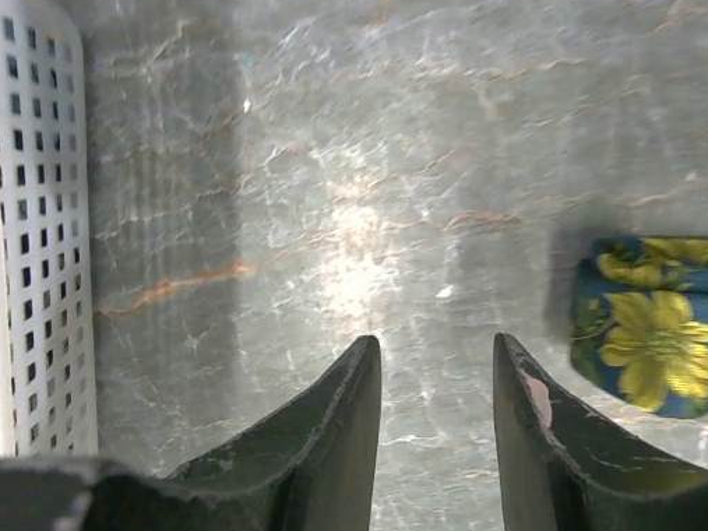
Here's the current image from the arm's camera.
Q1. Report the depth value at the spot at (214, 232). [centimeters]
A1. 25.6 cm

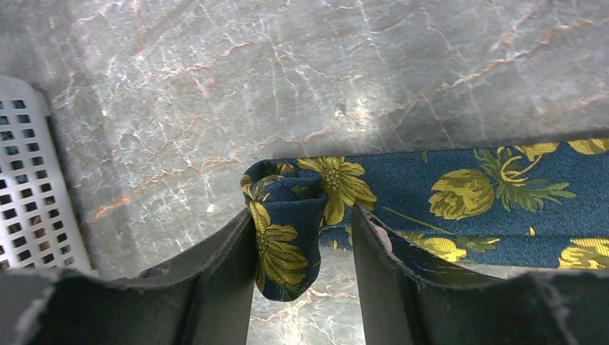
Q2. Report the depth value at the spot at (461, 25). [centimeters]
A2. 11.9 cm

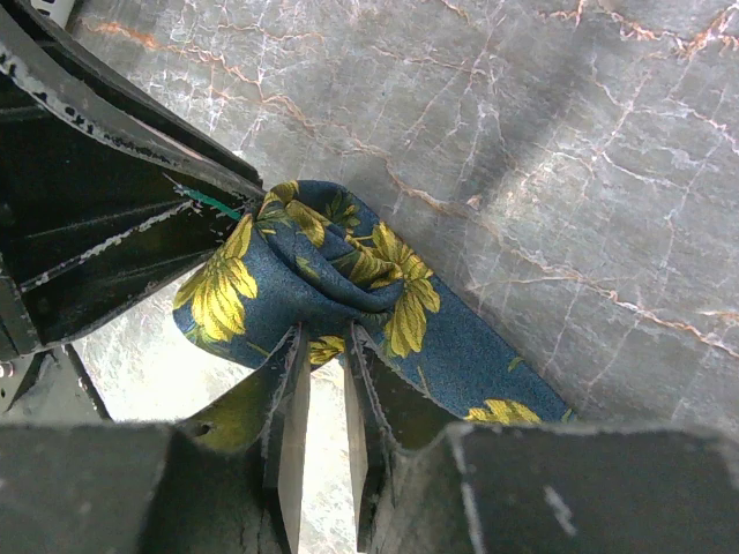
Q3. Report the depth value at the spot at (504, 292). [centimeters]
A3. 15.5 cm

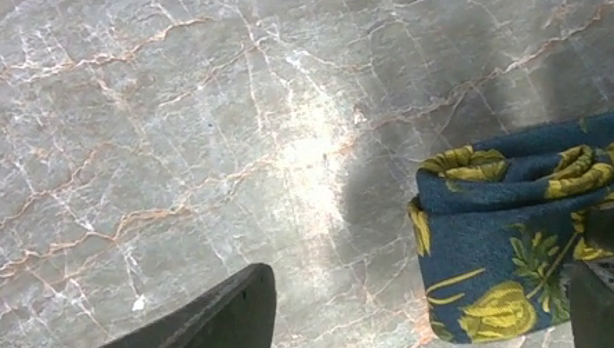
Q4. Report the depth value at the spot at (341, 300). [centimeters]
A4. 21.1 cm

